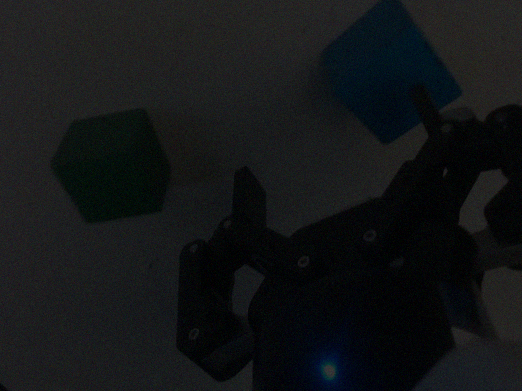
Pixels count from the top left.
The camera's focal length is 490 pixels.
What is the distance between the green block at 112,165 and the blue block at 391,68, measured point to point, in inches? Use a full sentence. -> Measured point to point, the green block at 112,165 and the blue block at 391,68 are 6.3 inches apart.
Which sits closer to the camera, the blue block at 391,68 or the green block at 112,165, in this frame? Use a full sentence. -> Comparing the blue block at 391,68 and the green block at 112,165, the smaller distance from the camera belongs to the blue block.
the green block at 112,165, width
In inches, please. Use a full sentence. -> The span of the green block at 112,165 from edge to edge is 2.7 inches.
